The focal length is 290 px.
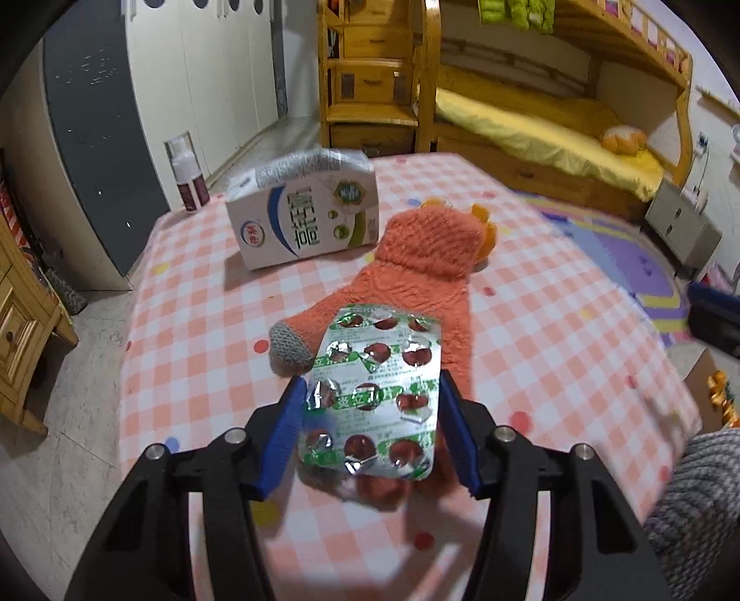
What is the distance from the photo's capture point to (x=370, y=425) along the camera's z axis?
0.100 meters

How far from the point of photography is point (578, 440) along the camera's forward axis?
12.1 centimetres

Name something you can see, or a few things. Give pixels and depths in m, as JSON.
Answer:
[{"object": "milk carton", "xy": [307, 219], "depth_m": 0.193}, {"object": "small spray bottle", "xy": [188, 178], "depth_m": 0.237}, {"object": "checked table", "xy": [194, 296], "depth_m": 0.188}, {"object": "empty foil pill blister pack", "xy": [373, 388], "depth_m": 0.109}, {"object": "orange glove", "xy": [418, 273], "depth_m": 0.186}]

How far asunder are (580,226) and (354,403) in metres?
1.458

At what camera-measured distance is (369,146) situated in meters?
1.205

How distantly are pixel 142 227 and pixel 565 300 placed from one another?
3.875 ft

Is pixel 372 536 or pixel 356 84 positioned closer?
pixel 372 536

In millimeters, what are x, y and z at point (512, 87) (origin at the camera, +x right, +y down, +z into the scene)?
(1181, -1859, 1568)

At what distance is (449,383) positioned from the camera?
0.103 m

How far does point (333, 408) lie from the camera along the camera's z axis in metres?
0.107

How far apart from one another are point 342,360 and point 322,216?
119 millimetres

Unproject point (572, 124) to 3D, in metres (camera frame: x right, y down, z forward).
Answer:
(1.577, -1.458, 1.413)

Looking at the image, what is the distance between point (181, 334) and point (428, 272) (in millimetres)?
176

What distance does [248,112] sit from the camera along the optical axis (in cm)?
138.2

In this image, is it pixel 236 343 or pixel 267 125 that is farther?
pixel 267 125

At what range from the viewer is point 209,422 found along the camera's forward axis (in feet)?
0.427

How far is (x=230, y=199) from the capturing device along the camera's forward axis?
0.156 m

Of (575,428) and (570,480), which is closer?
(570,480)
